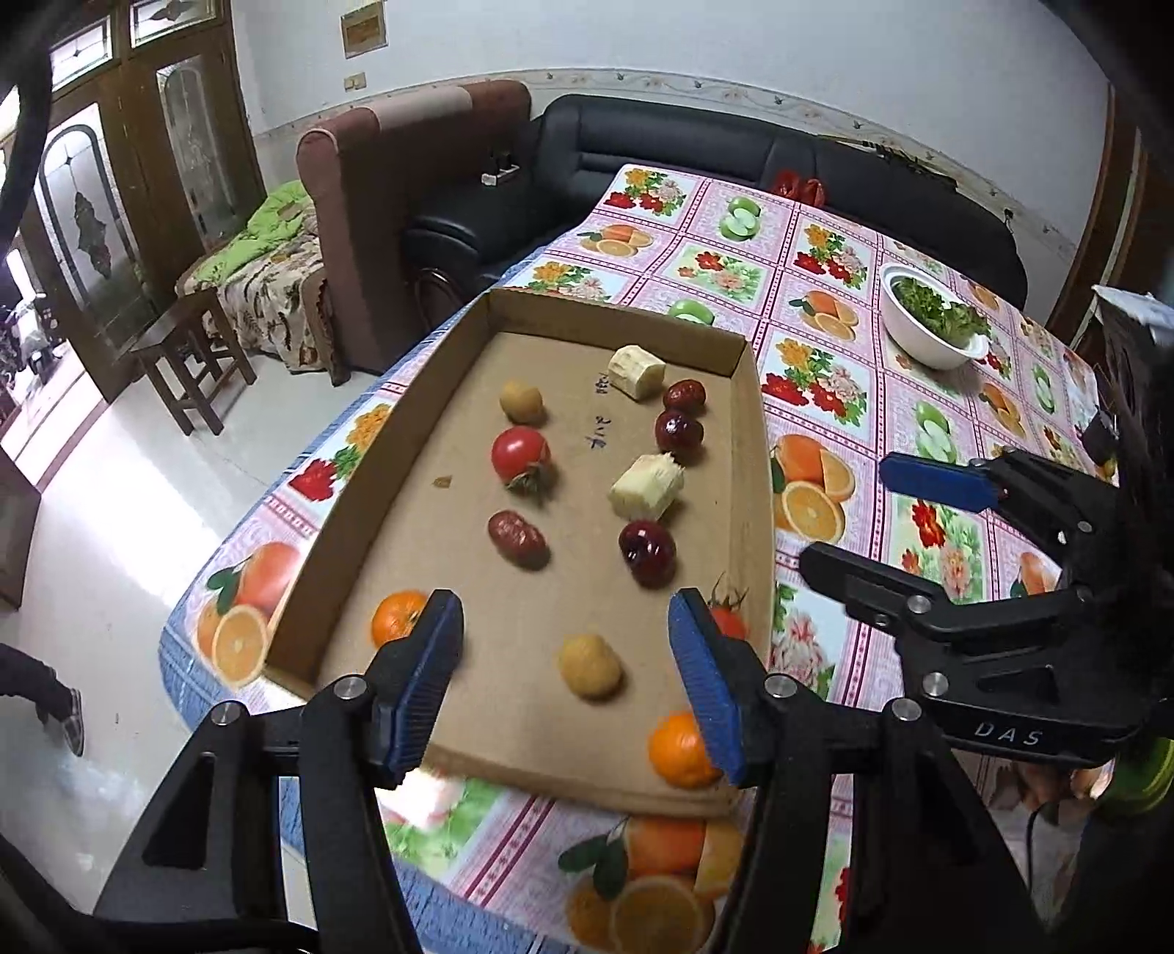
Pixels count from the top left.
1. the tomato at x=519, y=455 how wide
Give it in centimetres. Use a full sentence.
To fit around the tomato at x=519, y=455, the fingers should spread 3.2 cm.
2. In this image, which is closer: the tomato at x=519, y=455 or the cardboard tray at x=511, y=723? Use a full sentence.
Measured from the camera, the closer of the tomato at x=519, y=455 and the cardboard tray at x=511, y=723 is the cardboard tray.
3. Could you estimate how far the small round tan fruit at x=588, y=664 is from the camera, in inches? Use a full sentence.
The small round tan fruit at x=588, y=664 has a depth from the camera of 7.0 in.
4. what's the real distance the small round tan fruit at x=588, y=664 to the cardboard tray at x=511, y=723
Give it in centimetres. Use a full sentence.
Measured in 3D, the distance from the small round tan fruit at x=588, y=664 to the cardboard tray at x=511, y=723 is 4.6 cm.
